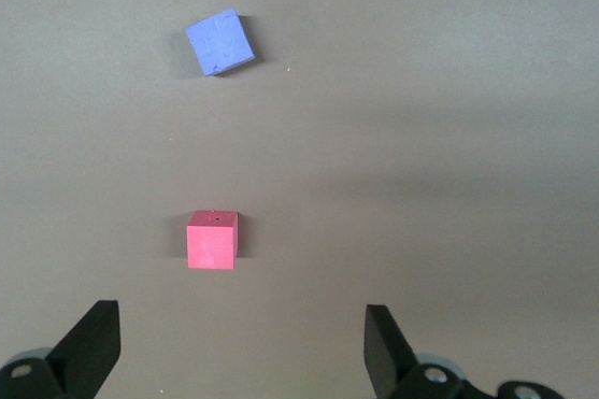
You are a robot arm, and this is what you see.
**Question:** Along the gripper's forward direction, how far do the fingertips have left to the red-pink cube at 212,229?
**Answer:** Approximately 363mm.

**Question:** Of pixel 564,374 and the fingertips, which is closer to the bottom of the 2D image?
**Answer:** Pixel 564,374.

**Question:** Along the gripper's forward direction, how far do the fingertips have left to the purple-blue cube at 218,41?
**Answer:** Approximately 331mm.

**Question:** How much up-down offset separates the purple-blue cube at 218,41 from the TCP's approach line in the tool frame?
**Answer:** 182mm up.

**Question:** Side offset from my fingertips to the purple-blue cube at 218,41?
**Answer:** 48mm to the left.

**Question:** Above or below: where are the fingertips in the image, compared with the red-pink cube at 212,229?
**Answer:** Below.

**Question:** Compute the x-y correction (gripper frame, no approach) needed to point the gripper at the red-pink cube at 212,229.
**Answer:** 62mm to the left; 45mm down.

